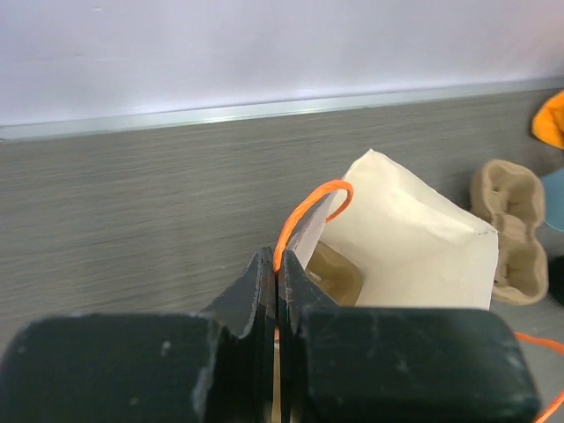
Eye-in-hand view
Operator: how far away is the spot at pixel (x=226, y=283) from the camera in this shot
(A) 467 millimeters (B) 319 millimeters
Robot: A
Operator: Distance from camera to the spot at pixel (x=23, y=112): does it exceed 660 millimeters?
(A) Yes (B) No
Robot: B
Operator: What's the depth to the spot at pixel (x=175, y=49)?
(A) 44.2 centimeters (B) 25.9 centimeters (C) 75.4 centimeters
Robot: A
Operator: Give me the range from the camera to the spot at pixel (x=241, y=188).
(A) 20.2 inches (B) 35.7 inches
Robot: A
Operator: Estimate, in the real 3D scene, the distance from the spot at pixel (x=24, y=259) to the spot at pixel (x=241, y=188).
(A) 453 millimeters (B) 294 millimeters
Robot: B
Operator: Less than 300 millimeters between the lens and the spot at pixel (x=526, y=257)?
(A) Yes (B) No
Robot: B
